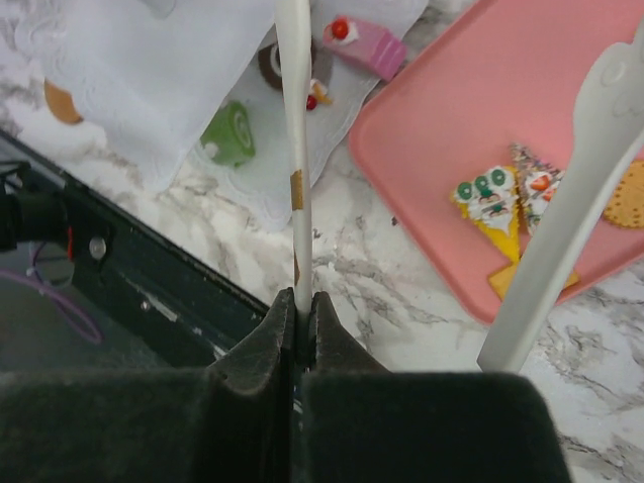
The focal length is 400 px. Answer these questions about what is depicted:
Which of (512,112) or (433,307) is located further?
(433,307)

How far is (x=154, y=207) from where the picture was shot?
470 millimetres

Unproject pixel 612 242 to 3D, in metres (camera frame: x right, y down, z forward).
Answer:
(0.211, 0.000, 0.282)

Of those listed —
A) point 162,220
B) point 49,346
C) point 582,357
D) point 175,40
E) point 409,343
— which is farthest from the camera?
point 49,346

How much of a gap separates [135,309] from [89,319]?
0.306 ft

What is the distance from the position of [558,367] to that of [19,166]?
690 millimetres

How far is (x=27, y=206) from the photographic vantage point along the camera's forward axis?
0.478 meters

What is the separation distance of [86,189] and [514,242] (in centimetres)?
51.1

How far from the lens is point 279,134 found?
0.389m

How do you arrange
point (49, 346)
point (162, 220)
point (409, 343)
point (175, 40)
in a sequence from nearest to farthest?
1. point (175, 40)
2. point (409, 343)
3. point (162, 220)
4. point (49, 346)

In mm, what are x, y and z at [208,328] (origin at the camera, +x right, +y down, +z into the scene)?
(-129, 99, 450)

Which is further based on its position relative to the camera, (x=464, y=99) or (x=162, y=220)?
(x=162, y=220)

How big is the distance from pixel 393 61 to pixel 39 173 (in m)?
0.505

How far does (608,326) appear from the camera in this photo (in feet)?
0.959

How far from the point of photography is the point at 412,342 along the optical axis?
356 millimetres

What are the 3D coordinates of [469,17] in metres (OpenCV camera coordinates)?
(0.115, -0.174, 0.305)

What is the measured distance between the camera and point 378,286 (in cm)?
36.5

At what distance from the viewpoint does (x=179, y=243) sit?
0.459m

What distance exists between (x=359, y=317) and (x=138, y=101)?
0.256 metres

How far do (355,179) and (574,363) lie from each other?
0.767 ft

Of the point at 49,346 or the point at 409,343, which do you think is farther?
the point at 49,346

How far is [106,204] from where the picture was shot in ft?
1.664

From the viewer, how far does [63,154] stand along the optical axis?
528 millimetres
